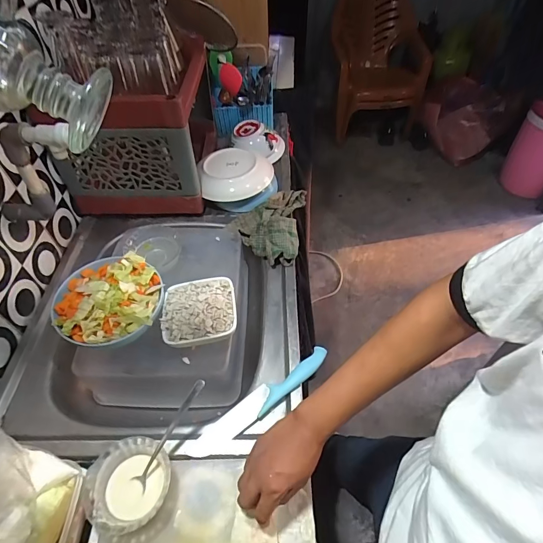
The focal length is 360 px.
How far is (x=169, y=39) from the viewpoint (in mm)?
743

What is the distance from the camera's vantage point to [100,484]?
489mm

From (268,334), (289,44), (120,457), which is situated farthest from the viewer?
(289,44)

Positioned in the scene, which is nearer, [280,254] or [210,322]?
[210,322]

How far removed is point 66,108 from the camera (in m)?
0.262

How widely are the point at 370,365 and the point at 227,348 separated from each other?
0.252 metres

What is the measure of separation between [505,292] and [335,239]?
170.8 cm

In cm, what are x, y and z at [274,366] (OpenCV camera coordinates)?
(0.5, 16.3, 62.3)

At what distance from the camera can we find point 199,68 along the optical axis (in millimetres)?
899

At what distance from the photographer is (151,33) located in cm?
73.4

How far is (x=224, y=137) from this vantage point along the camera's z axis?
3.508ft

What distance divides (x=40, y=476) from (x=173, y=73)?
723mm

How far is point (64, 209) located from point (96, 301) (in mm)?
349

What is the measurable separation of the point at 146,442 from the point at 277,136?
827 mm

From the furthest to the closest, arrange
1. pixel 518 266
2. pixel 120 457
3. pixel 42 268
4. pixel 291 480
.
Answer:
pixel 42 268
pixel 120 457
pixel 291 480
pixel 518 266

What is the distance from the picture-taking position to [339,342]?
1.550 metres

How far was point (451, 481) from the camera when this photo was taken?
0.312 metres

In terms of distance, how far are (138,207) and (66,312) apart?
345 millimetres

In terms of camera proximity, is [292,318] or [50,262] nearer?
[292,318]

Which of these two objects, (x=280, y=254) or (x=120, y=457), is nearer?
(x=120, y=457)

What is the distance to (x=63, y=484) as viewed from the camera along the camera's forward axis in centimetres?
44.3

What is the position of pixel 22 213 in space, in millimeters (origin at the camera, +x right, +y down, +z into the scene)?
(-430, -100, 625)

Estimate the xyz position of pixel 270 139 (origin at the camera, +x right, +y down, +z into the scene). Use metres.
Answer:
(-0.002, -0.364, 0.988)
